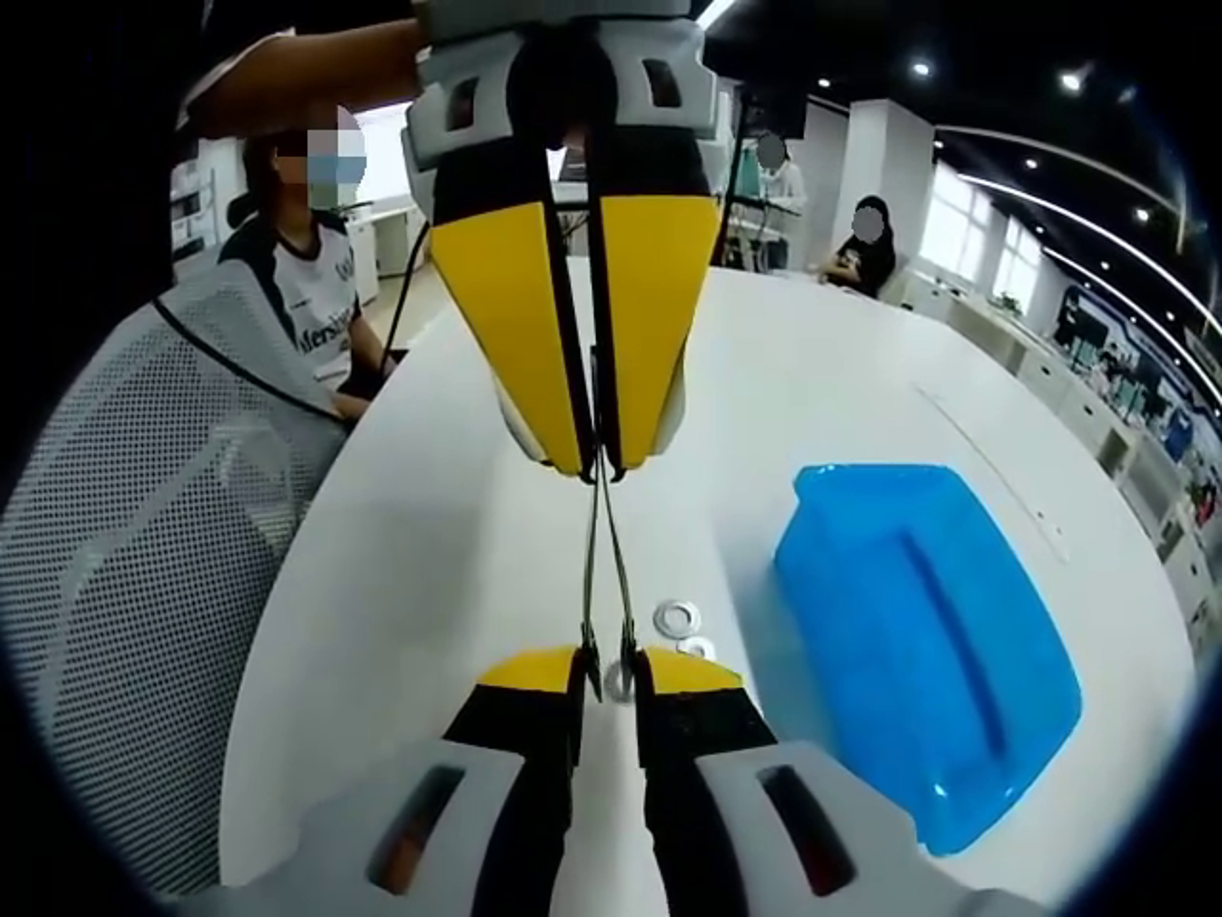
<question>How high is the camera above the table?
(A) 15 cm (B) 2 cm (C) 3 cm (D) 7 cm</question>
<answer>A</answer>
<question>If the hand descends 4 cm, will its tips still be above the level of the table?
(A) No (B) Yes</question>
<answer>A</answer>
